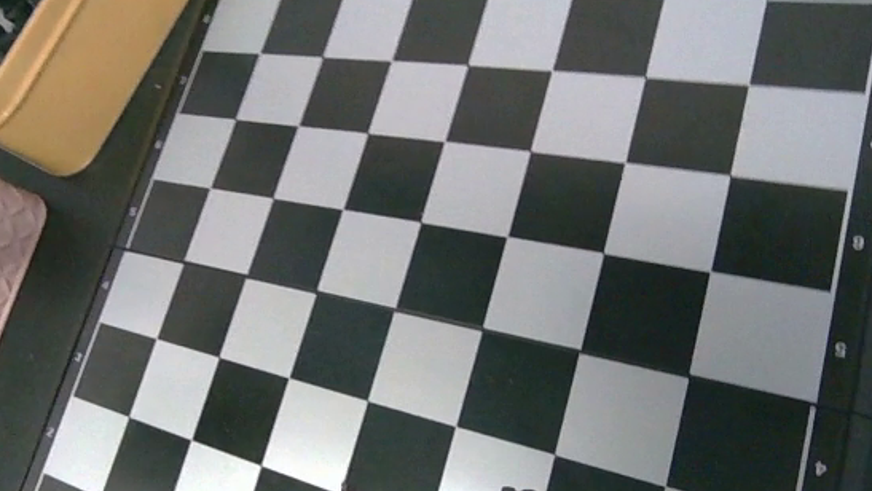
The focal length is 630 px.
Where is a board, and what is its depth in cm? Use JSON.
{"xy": [472, 235], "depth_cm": 21.3}
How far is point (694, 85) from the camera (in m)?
0.20
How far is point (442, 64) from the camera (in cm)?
23.4
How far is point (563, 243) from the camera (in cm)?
20.2
